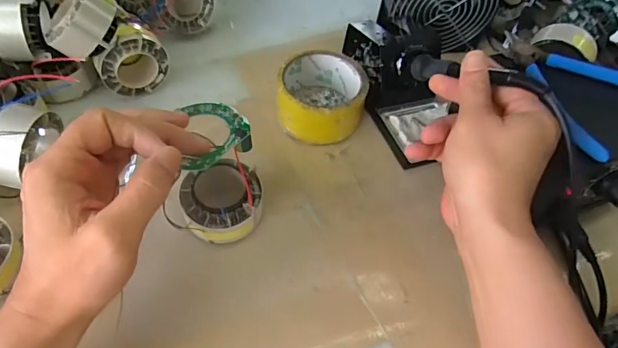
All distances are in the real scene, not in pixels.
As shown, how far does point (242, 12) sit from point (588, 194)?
0.442 metres

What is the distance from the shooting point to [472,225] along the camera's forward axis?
0.978ft

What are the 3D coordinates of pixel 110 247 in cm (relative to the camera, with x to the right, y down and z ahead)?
(-10.0, 3.7, 22.2)

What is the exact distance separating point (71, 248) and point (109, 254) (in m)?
0.019

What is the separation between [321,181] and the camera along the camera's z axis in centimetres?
41.2

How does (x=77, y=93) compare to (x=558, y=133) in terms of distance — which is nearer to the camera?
(x=558, y=133)

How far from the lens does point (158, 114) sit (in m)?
0.298

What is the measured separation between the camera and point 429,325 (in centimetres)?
33.2

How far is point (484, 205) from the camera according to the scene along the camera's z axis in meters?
0.291

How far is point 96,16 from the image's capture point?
383 millimetres

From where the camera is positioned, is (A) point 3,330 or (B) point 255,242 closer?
(A) point 3,330

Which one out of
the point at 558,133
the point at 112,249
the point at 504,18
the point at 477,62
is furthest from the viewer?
the point at 504,18

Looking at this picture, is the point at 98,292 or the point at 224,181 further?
the point at 224,181

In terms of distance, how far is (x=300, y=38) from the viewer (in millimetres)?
527

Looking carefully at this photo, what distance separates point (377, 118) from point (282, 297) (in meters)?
0.199

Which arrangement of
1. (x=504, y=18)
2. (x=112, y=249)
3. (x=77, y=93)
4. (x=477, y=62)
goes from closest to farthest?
(x=112, y=249), (x=477, y=62), (x=77, y=93), (x=504, y=18)

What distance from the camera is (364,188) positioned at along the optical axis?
405mm

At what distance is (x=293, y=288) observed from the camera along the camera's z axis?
0.364m

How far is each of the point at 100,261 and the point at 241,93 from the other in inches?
11.36

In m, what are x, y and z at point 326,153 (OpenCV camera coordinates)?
(0.017, -0.019, 0.430)

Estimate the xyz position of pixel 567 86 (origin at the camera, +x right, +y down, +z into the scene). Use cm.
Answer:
(21.8, -7.3, 37.8)

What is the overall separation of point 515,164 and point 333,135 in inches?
6.85

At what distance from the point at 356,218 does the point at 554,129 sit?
0.548 feet
